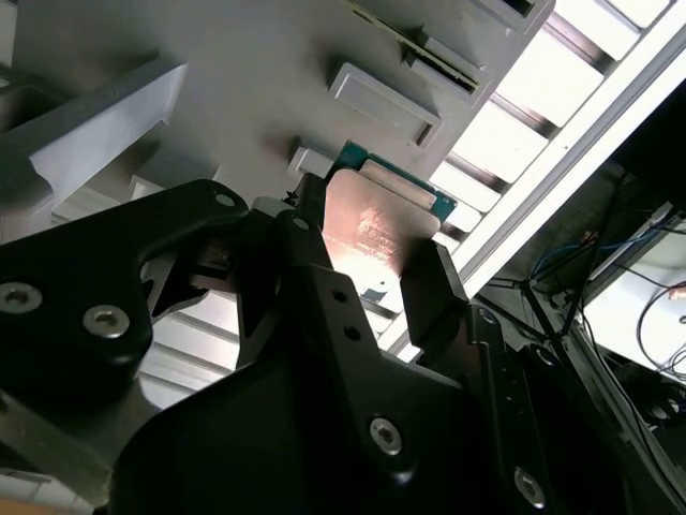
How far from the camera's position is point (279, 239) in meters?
0.10

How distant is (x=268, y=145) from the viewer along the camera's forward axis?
0.766 feet

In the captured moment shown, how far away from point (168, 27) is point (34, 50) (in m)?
0.07

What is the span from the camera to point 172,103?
219 millimetres

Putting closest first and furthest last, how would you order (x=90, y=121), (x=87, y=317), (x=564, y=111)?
(x=87, y=317)
(x=90, y=121)
(x=564, y=111)

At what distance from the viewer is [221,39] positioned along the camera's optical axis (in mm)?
204

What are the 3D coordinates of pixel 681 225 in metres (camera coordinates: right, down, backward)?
(0.853, -0.074, -1.055)

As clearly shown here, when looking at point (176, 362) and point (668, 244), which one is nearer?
point (176, 362)

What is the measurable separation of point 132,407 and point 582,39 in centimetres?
24.7

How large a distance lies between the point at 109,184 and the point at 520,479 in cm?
25.7

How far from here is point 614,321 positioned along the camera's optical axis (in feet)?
4.17

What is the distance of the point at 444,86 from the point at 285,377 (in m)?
0.17

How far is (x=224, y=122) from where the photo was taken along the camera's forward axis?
0.744 ft

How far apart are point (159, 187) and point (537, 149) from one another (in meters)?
0.20

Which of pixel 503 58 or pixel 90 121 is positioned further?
pixel 503 58

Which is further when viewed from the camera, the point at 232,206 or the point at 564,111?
the point at 564,111

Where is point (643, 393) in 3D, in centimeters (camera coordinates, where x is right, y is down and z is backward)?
(113.3, 51.6, -157.5)

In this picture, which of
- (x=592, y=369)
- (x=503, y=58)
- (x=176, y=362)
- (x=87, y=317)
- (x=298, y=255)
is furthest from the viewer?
(x=592, y=369)

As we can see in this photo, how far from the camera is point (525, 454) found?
0.237 feet

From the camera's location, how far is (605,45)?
8.28 inches

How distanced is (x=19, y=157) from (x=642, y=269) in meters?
1.39

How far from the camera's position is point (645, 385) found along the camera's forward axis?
5.092 ft

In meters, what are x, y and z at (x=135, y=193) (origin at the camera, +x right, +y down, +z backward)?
(-0.102, -0.031, -0.209)
